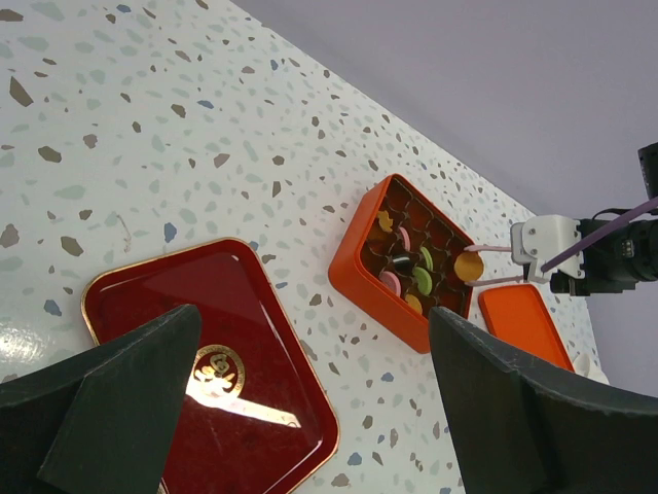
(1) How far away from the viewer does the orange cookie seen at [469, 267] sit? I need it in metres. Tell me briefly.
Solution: The camera is separated from the orange cookie seen at [469, 267] by 0.548 m.
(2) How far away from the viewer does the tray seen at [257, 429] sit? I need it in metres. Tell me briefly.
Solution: The camera is separated from the tray seen at [257, 429] by 0.369 m.
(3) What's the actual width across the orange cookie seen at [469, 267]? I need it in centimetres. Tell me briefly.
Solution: Side to side, the width of the orange cookie seen at [469, 267] is about 4.0 cm.
